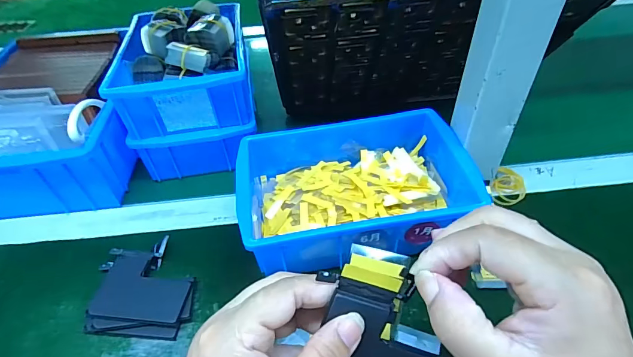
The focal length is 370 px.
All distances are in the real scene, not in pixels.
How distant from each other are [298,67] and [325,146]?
0.090 meters

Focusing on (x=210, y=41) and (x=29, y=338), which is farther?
(x=210, y=41)

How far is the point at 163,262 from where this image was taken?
34.4 centimetres

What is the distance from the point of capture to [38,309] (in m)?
0.316

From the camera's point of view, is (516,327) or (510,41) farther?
(510,41)

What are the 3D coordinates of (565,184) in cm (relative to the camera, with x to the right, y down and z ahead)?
(26.0, 0.7, 39.0)

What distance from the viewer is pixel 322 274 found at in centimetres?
18.2

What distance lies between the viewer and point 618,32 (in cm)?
130.6

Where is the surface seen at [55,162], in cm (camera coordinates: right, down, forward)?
(-24.1, -1.5, 34.5)

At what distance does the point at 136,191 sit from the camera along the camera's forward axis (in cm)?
42.9

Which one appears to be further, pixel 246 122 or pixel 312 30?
pixel 246 122

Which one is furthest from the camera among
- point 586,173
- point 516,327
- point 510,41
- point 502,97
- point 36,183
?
point 586,173

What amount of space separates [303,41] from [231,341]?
270 millimetres

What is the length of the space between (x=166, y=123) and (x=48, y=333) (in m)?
0.206

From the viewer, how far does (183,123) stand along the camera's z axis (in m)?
0.380

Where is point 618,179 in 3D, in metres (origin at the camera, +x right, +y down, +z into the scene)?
(0.314, 0.002, 0.388)

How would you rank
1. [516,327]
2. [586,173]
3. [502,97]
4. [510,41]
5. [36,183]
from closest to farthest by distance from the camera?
[516,327] < [510,41] < [502,97] < [36,183] < [586,173]

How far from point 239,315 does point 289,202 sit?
0.629ft

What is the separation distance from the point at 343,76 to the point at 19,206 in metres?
0.369

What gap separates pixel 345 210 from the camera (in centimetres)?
34.1

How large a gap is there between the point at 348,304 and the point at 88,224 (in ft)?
1.063

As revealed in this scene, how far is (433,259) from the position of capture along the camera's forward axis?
0.566 ft

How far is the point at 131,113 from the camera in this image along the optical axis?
1.180 feet
